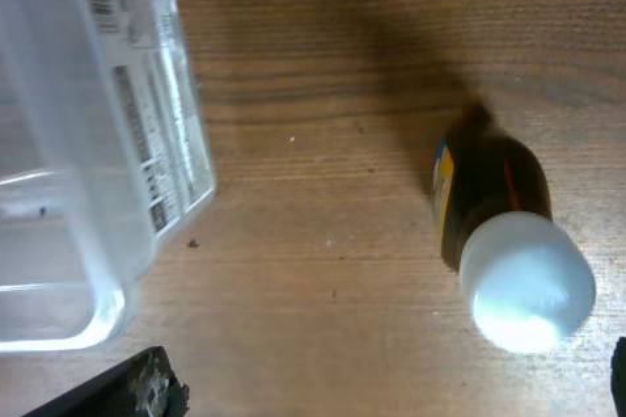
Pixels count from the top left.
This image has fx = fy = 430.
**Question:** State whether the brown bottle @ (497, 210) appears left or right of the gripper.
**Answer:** right

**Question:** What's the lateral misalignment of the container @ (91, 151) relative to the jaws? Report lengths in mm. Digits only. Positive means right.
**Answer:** -80

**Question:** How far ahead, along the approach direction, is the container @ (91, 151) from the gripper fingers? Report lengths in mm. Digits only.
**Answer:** 43

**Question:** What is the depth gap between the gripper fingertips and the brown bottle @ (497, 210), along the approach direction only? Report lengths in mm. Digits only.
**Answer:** 36

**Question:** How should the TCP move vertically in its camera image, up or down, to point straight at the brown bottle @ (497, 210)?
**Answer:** up

